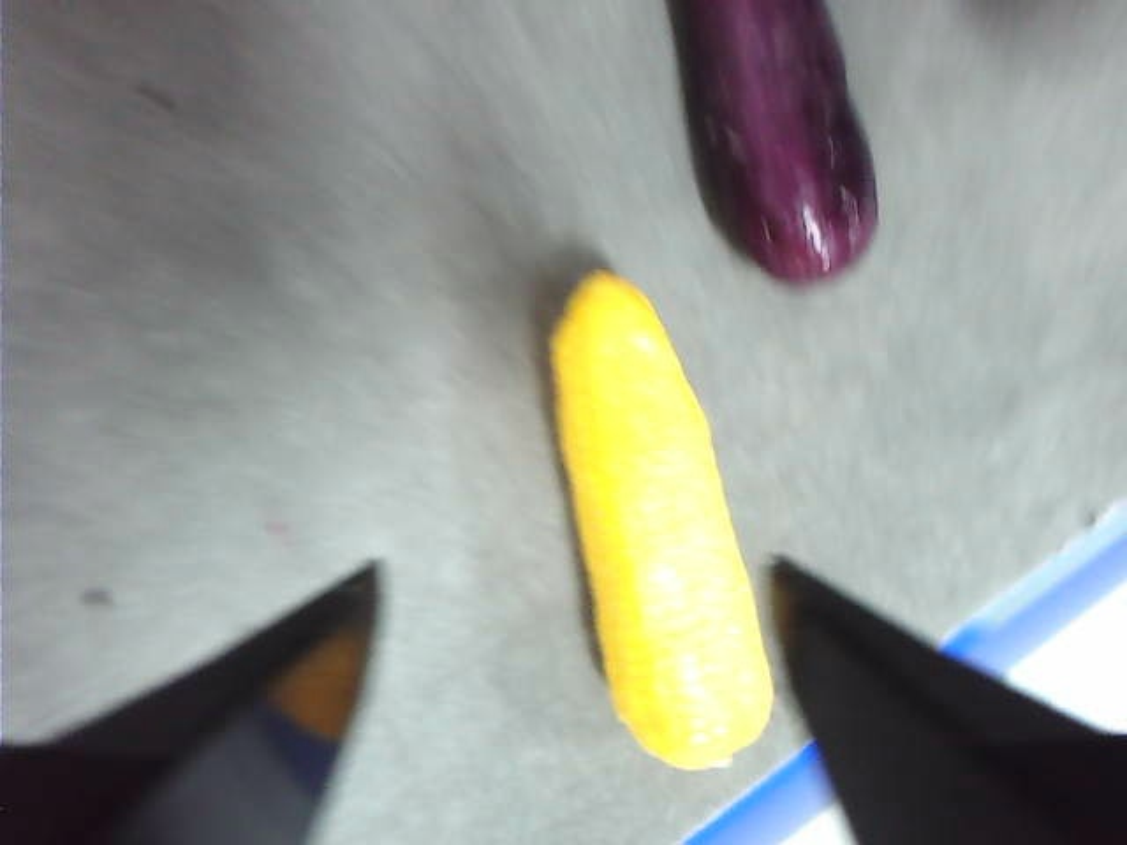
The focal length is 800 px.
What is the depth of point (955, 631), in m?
0.279
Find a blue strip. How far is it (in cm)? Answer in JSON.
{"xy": [1059, 599], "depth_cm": 29.4}
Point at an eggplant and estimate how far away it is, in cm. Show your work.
Location: (773, 134)
Endpoints: (693, 151), (857, 118)
Size in pixels = √((857 − 693)² + (151 − 118)²) = 167 px
Physical size ≈ 4.8 cm
Distance = focal length × physical size / size in pixels = 800 × 4.8 / 167 = 23.0 cm
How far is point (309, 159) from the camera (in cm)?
20.9
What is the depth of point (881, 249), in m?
0.267
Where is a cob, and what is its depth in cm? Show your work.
Location: (655, 511)
Endpoints: (596, 271), (708, 768)
Size in pixels = √((708 − 596)² + (768 − 271)²) = 509 px
Physical size ≈ 13.5 cm
Distance = focal length × physical size / size in pixels = 800 × 13.5 / 509 = 21.2 cm
